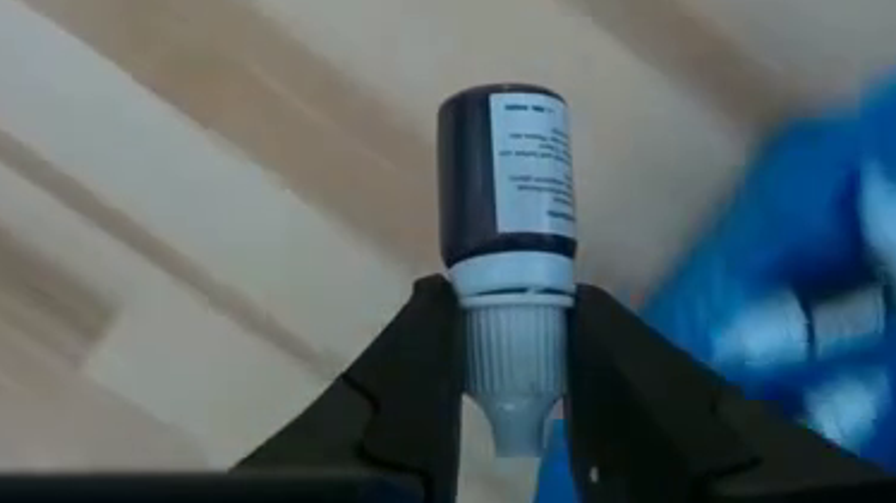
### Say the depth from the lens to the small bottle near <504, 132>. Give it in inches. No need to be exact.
4

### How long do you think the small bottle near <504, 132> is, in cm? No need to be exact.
5

